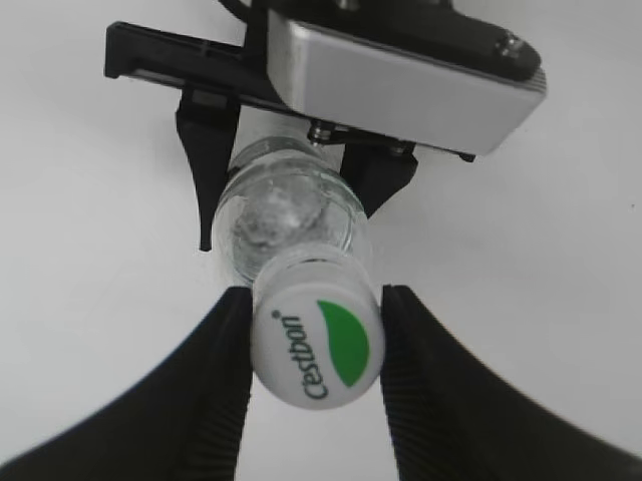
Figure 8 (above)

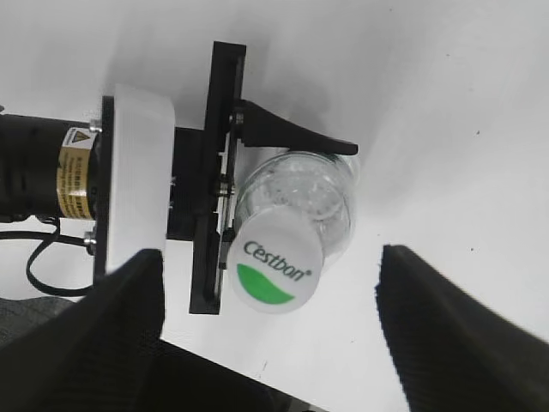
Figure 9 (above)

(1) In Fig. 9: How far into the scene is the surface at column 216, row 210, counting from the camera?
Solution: 256 millimeters
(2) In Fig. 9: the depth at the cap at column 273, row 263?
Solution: 135 millimeters
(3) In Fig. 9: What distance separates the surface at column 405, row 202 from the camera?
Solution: 302 millimeters
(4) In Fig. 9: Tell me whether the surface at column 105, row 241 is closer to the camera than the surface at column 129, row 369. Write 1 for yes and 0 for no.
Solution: 0
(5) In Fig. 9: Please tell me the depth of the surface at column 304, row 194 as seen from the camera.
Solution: 188 millimeters
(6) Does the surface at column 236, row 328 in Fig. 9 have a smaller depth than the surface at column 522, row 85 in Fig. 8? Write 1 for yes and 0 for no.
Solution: 0
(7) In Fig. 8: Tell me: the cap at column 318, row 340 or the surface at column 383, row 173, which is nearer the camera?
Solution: The cap at column 318, row 340
